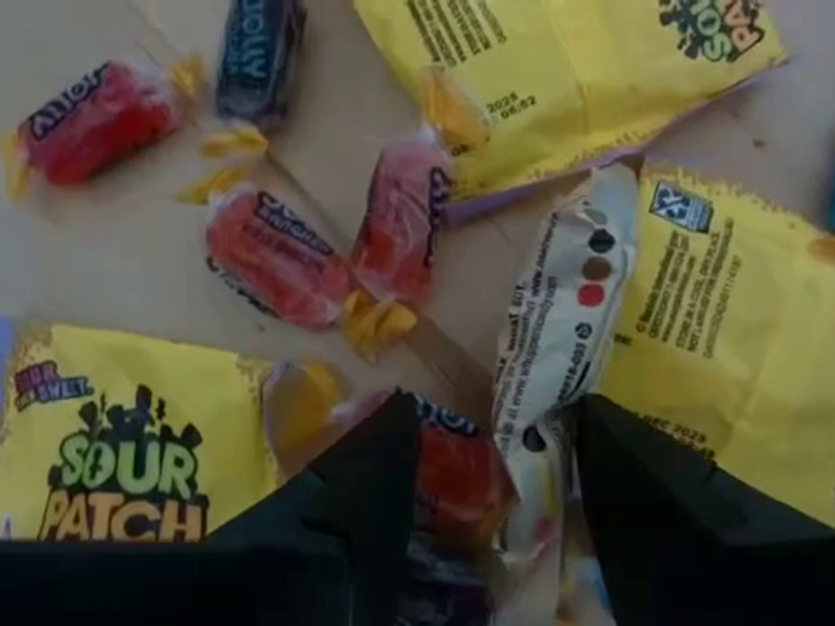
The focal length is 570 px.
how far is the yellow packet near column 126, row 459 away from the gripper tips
73 millimetres

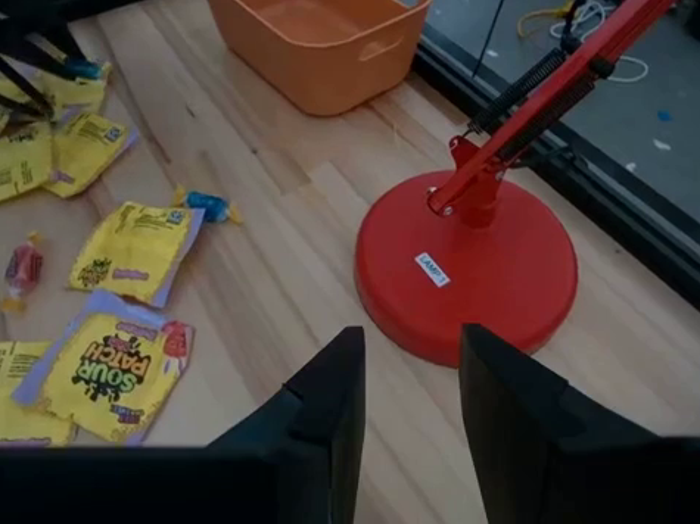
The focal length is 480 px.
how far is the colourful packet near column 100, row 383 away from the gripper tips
234 millimetres

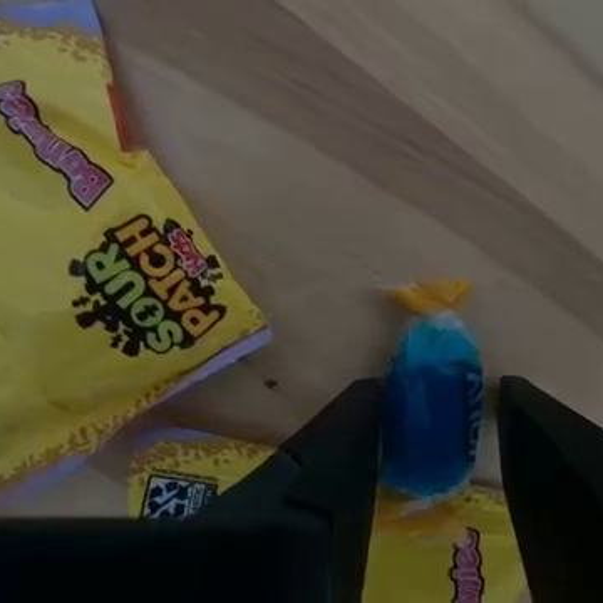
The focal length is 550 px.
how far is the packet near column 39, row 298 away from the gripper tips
71 millimetres

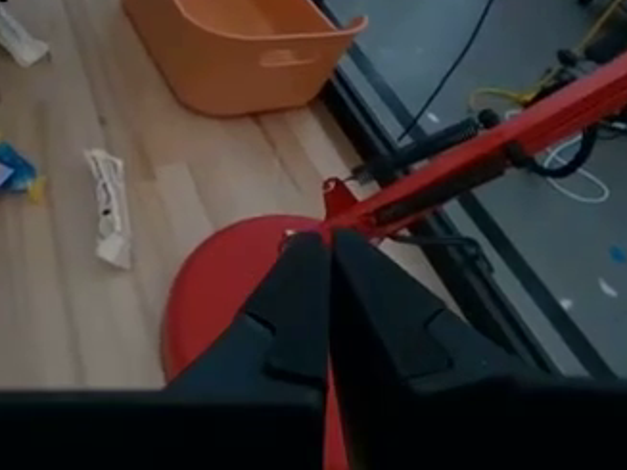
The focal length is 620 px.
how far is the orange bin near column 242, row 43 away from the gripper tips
298 millimetres

